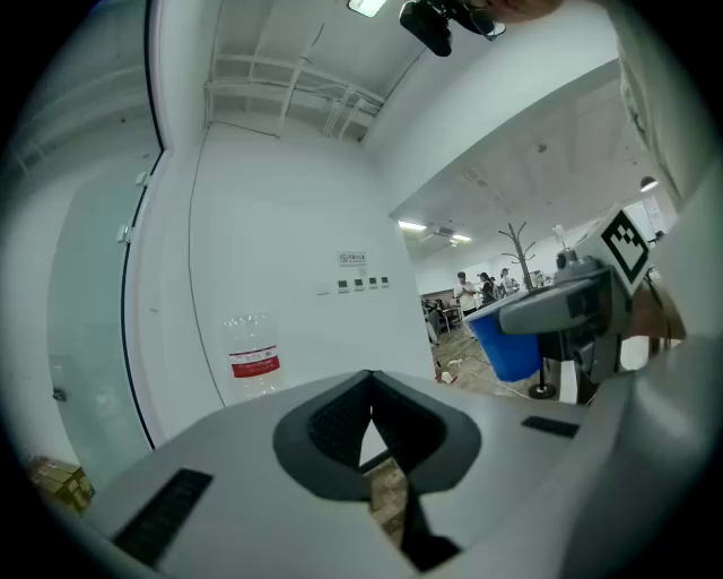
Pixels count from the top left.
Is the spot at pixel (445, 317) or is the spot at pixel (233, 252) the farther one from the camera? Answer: spot at pixel (445, 317)
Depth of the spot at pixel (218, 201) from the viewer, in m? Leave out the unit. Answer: 0.86
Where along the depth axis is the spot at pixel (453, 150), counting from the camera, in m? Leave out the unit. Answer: 1.00
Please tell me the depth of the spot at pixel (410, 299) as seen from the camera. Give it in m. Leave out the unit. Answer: 1.54
